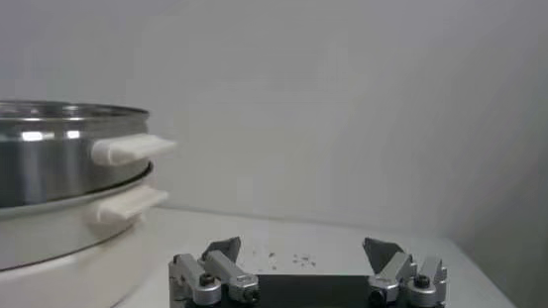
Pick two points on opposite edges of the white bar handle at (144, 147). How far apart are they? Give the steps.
True size ≈ 9.3 cm
Edge pixels: (91, 155), (175, 143)
Size in pixels = √((175 − 91)² + (155 − 143)²) = 85 px
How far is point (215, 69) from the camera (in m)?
0.625
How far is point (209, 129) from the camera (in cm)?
64.9
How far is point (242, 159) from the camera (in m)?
0.652
